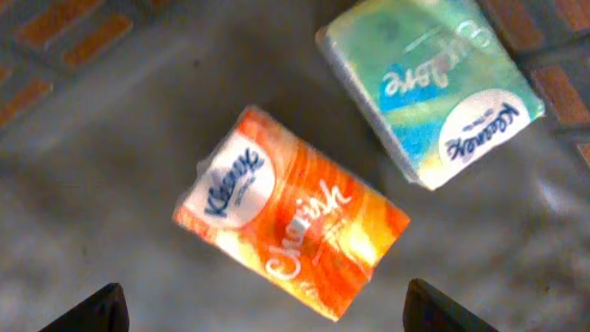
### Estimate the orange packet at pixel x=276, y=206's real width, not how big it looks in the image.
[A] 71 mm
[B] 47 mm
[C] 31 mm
B

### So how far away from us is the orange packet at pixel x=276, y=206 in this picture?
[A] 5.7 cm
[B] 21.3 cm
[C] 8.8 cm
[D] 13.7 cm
D

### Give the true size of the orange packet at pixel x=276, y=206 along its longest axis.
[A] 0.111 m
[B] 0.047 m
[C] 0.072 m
C

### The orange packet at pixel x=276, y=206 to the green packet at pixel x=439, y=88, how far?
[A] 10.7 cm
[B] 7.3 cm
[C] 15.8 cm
B

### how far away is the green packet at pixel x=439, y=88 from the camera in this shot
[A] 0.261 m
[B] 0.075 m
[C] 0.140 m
C

